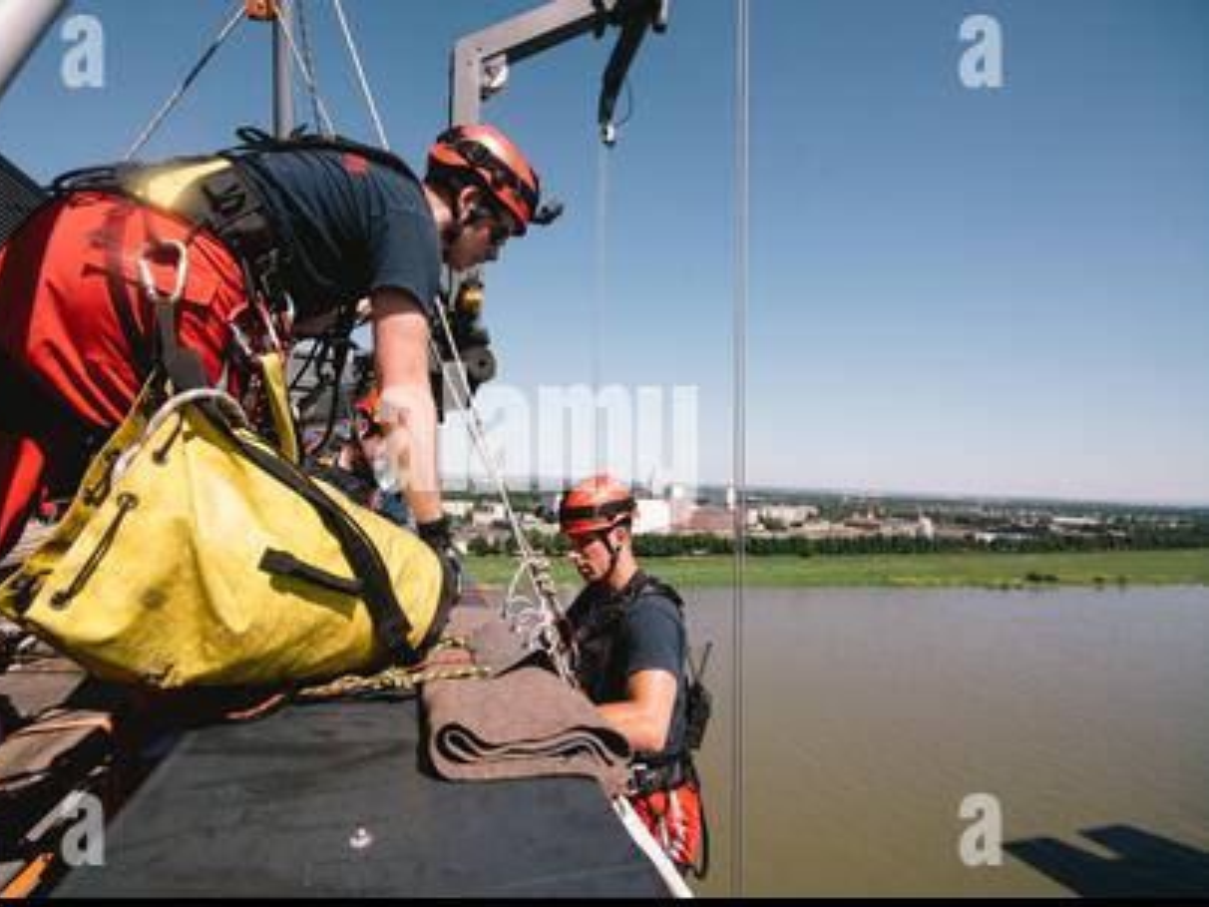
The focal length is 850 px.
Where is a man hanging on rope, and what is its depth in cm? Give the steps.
Position in the image: (635, 663)
Endpoints: (588, 480), (701, 872)
Size in pixels = sqrt((701 - 588)^2 + (872 - 480)^2) = 408 px
True size: about 123.0 cm
Depth = focal length * true size / size in pixels = 850 * 123.0 / 408 = 256.2 cm
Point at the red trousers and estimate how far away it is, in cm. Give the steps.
Position in the image: (674, 821)
Endpoints: (659, 791), (692, 860)
Size in pixels = sqrt((692 - 659)^2 + (860 - 791)^2) = 76 px
True size: about 22.5 cm
Depth = focal length * true size / size in pixels = 850 * 22.5 / 76 = 251.6 cm
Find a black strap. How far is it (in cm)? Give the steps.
Position in the image: (297, 483)
Endpoints: (112, 270), (420, 657)
Size in pixels = sqrt((420 - 112)^2 + (657 - 270)^2) = 495 px
True size: about 84.4 cm
Depth = focal length * true size / size in pixels = 850 * 84.4 / 495 = 144.9 cm
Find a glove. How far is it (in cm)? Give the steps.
Position in the image: (444, 552)
Endpoints: (432, 522), (459, 594)
Size in pixels = sqrt((459 - 432)^2 + (594 - 522)^2) = 77 px
True size: about 16.6 cm
Depth = focal length * true size / size in pixels = 850 * 16.6 / 77 = 183.2 cm
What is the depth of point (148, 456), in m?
1.28
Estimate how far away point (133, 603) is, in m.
1.25
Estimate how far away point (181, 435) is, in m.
1.32
